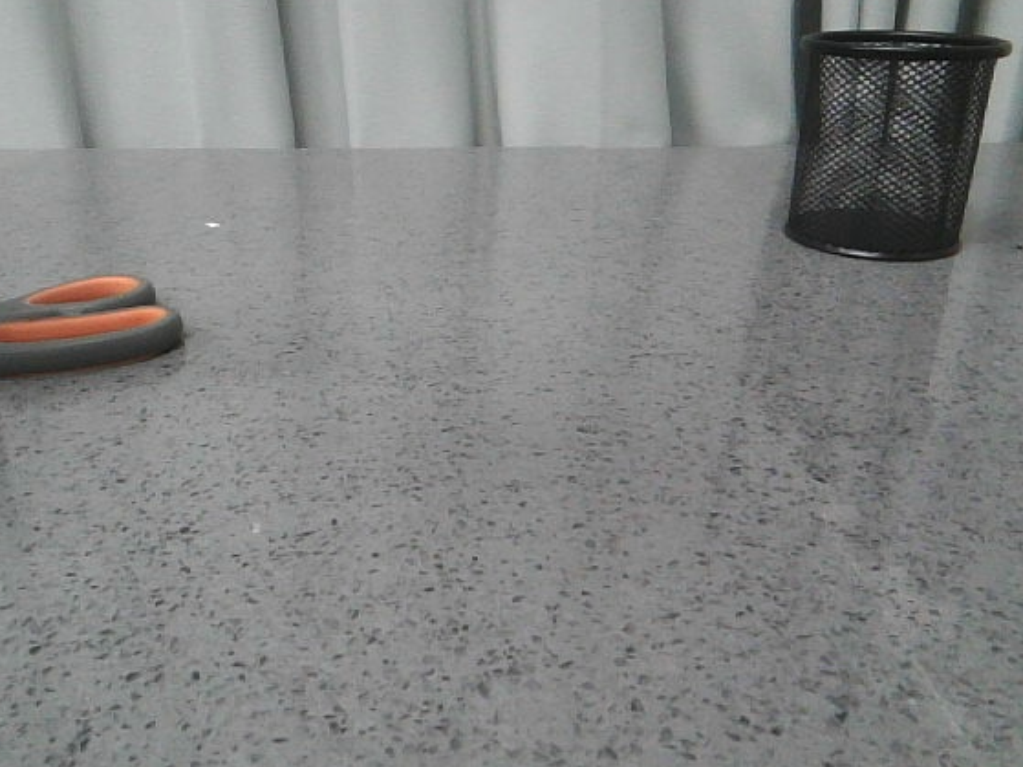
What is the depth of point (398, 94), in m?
0.66
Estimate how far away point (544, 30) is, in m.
0.65
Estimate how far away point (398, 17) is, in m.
0.64
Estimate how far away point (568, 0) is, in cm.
63.4
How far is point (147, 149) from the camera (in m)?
0.71
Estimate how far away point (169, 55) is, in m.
0.69
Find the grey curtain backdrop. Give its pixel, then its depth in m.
(196, 33), 0.639 m
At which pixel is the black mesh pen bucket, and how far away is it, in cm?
(890, 176), 41.1 cm
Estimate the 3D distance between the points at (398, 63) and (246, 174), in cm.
14.2
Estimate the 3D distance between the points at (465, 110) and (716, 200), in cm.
21.7
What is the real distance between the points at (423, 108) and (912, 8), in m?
0.37
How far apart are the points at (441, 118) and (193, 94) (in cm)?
19.8
